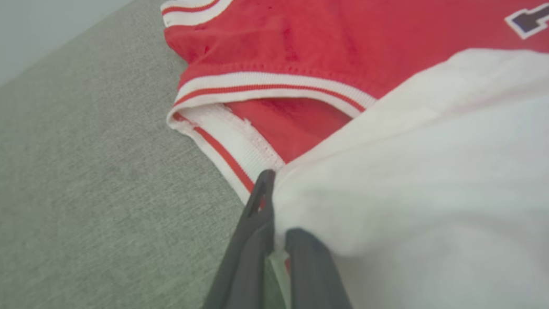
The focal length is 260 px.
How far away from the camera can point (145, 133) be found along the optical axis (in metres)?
0.138

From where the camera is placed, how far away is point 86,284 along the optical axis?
0.111 m

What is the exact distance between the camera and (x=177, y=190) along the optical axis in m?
0.117

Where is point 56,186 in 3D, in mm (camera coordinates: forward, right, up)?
(141, -117, -17)

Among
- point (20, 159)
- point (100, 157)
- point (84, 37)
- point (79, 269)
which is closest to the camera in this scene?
point (79, 269)

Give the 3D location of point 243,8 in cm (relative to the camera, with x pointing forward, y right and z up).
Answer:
(14.8, -1.8, 8.4)

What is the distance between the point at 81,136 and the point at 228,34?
104 mm

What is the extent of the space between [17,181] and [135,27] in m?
0.126

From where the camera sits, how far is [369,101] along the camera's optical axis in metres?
0.105

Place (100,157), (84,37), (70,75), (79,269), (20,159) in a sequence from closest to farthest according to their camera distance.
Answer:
(79,269)
(100,157)
(20,159)
(70,75)
(84,37)

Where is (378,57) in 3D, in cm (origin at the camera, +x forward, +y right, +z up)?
(11.3, 4.7, 4.4)

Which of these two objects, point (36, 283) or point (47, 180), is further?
point (47, 180)

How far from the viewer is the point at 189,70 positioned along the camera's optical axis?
13.0cm

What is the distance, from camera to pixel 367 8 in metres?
0.130

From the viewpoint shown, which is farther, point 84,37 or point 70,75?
point 84,37

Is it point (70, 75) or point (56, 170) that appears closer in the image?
point (56, 170)

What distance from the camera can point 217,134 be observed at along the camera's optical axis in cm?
12.1

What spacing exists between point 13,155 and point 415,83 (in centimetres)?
23.7

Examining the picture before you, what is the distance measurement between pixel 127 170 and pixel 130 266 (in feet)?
0.152

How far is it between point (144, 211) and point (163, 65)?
0.294 ft

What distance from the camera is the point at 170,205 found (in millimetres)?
115

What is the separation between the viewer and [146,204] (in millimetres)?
119
